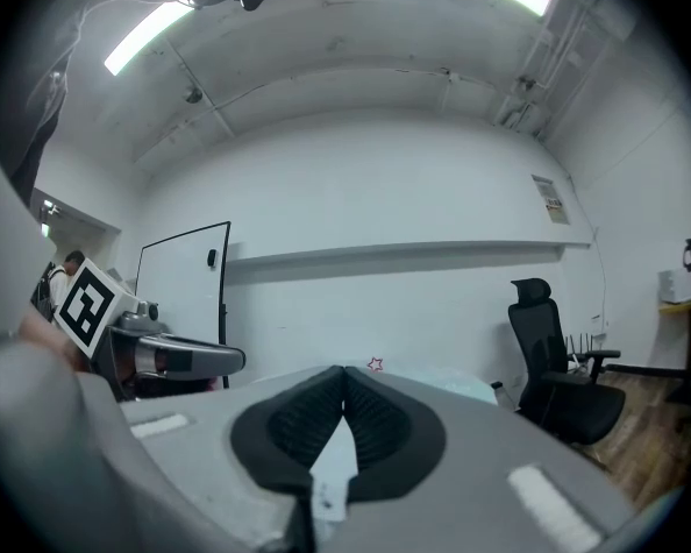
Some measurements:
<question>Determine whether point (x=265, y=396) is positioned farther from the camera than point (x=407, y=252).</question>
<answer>No</answer>
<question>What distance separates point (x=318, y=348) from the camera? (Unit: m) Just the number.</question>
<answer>1.147</answer>
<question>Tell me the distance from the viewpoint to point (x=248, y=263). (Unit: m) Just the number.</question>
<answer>1.243</answer>
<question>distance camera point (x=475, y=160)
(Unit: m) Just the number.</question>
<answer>1.195</answer>
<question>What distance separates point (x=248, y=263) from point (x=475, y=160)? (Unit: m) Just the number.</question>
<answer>2.118</answer>
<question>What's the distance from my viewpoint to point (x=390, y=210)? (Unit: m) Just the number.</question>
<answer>1.143</answer>
